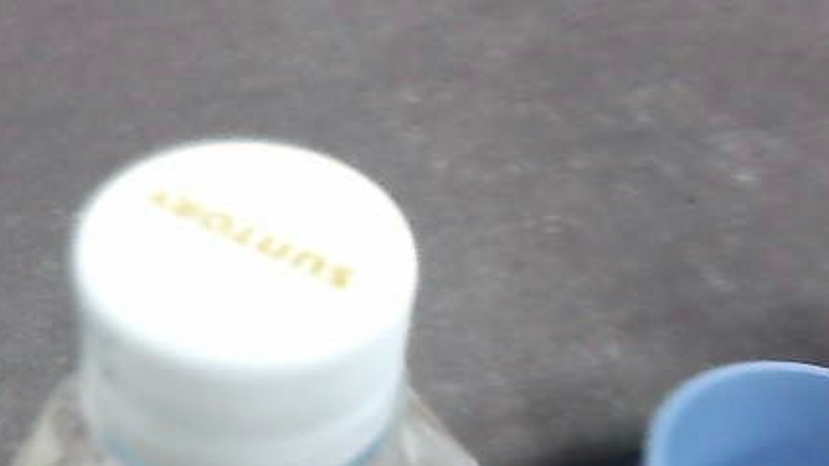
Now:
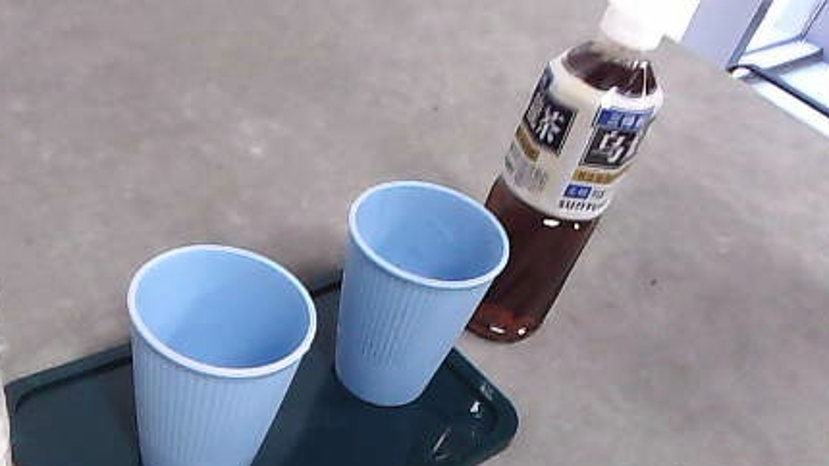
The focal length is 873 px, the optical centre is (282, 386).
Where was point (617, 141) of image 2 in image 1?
out of view
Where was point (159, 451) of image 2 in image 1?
out of view
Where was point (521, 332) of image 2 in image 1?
out of view
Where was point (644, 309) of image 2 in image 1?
out of view
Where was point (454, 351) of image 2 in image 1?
out of view
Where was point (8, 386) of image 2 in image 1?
out of view
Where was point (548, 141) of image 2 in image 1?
out of view
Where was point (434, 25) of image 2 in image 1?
out of view
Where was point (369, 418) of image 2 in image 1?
out of view
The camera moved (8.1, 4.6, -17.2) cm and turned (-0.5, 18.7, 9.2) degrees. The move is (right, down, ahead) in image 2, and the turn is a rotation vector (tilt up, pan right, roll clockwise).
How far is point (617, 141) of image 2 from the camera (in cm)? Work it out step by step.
Same point in image 1: out of view, so can't triangulate
Depth by eye ~ 44.5 cm
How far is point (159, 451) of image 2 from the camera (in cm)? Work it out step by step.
Same point in image 1: out of view, so can't triangulate
Depth by eye ~ 41.9 cm
